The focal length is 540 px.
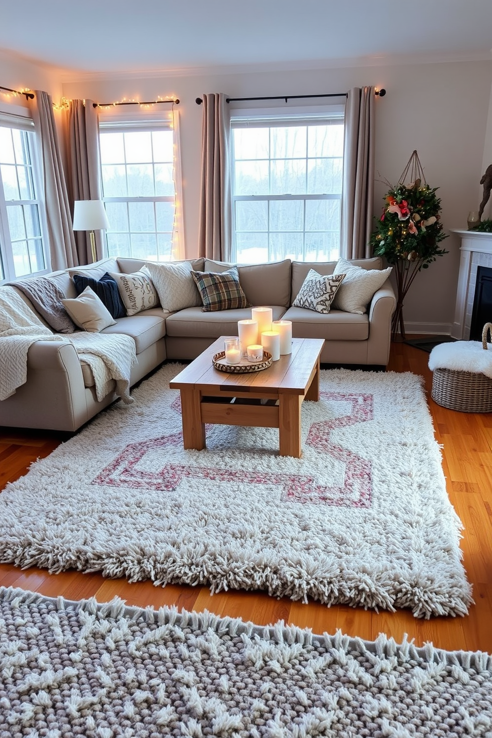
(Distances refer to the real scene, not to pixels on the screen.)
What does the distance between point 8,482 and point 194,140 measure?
3885 millimetres

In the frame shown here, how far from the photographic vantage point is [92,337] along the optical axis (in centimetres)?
365

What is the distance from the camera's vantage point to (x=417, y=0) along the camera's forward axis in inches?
135

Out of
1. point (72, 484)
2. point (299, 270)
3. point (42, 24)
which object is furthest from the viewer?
point (299, 270)

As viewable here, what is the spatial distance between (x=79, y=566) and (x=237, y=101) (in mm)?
4508

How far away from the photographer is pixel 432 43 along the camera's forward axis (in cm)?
439

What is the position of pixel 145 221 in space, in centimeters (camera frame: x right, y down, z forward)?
(-105, -152, 564)

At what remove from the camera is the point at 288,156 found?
523cm

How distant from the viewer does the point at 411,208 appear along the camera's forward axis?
180 inches

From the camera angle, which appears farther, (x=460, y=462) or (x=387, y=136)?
(x=387, y=136)

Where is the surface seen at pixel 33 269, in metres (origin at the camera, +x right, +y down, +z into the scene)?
(-2.01, -0.95, 5.16)

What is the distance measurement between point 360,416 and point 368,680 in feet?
6.32

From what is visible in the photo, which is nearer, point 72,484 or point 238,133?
point 72,484

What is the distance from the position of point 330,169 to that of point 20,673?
4.81 metres

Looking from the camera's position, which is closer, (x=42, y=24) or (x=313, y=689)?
(x=313, y=689)

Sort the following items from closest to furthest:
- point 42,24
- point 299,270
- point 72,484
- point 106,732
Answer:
point 106,732
point 72,484
point 42,24
point 299,270

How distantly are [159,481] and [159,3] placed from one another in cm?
298

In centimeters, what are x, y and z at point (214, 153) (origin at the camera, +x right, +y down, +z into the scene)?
(-30, -204, 515)

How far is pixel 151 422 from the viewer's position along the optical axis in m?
3.30

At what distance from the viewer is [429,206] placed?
456cm

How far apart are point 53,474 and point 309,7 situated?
10.9 feet

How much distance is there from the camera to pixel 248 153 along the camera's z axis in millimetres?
5293

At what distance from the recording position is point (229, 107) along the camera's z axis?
5.13 meters
